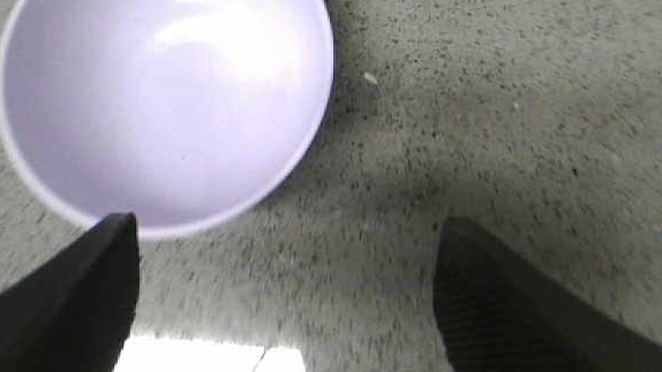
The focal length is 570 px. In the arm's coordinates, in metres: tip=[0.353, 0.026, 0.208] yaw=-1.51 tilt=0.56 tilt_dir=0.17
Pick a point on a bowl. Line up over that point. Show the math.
Bowl: pixel (163, 74)
Spot straight below the gripper: (305, 238)
Gap right in the picture ≈ -0.069 m
Gap up in the picture ≈ 0.077 m
Picture right, in the arm's axes = (cos(yaw), sin(yaw)) = (cos(-1.51), sin(-1.51)) = (0.061, -0.998)
Picture up, in the arm's axes = (-sin(yaw), cos(yaw)) = (0.998, 0.061)
Move = gap right · picture right + gap up · picture up = -0.069 · (0.061, -0.998) + 0.077 · (0.998, 0.061) = (0.073, 0.074) m
New position = tip + move = (0.353, 0.026) + (0.073, 0.074) = (0.426, 0.100) m
Length of the move = √(0.073² + 0.074²) = 0.104 m
Lined up before moving (within 0.02 m)? 0.104 ≥ 0.02, so no
